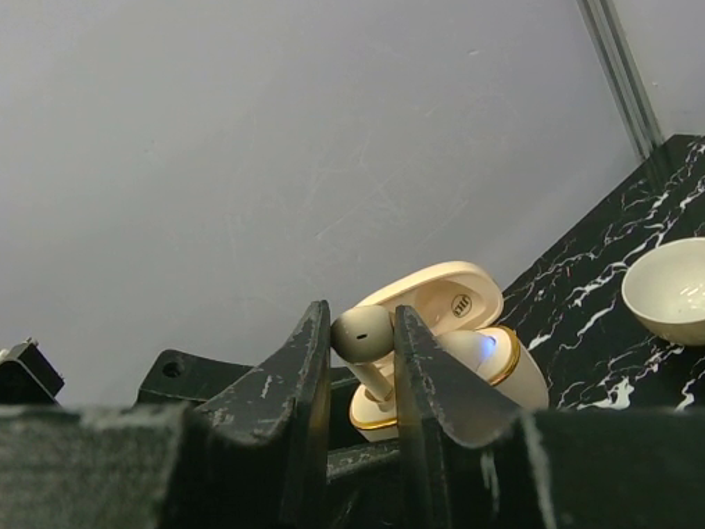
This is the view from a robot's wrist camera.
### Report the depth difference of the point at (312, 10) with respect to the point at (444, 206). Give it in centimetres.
-12.5 cm.

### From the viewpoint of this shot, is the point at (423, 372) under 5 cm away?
No.

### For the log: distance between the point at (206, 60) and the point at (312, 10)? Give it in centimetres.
13.1 cm.

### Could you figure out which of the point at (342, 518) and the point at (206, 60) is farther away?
The point at (206, 60).

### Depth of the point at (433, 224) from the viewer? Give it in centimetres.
72.0 cm.

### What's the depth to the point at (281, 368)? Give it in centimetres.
10.0 cm.

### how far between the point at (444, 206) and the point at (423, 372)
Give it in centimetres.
64.0 cm.

